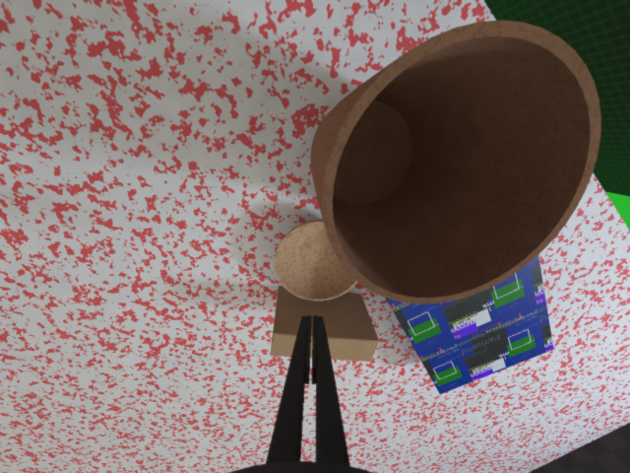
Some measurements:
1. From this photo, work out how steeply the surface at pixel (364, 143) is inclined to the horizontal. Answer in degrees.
Approx. 0°
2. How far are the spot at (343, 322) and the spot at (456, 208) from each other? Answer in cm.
Approx. 13.7 centimetres
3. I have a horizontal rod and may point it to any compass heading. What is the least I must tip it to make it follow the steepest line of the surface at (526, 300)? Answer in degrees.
Approx. 0°
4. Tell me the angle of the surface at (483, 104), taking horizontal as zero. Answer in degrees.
Approx. 89°
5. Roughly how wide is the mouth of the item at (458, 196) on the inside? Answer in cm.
Approx. 8.9 centimetres
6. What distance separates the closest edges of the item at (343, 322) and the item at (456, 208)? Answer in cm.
Approx. 9.6 centimetres
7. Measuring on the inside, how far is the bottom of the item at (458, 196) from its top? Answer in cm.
Approx. 12.7 centimetres
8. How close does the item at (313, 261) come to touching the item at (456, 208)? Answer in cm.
Approx. 1.0 centimetres
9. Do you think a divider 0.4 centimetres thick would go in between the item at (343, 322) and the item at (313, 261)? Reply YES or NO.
YES
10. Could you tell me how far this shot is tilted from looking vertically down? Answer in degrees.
Approx. 25°
